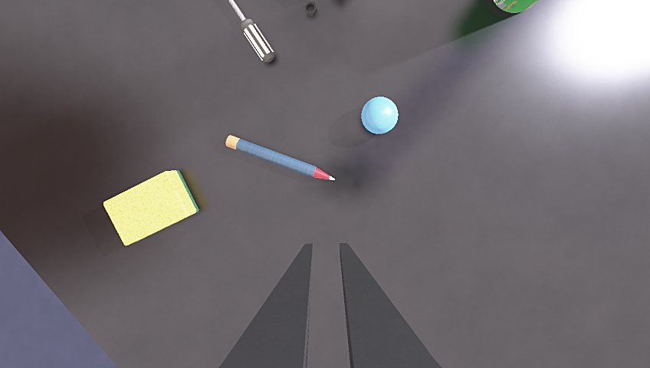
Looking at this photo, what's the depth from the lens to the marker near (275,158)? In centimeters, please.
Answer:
39.0 cm
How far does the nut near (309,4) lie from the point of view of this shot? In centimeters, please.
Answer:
38.3 cm
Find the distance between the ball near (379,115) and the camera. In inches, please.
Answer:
13.9 in
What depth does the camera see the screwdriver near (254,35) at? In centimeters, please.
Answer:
37.8 cm
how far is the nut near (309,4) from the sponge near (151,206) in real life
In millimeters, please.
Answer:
291 mm
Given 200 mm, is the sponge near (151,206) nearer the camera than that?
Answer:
no
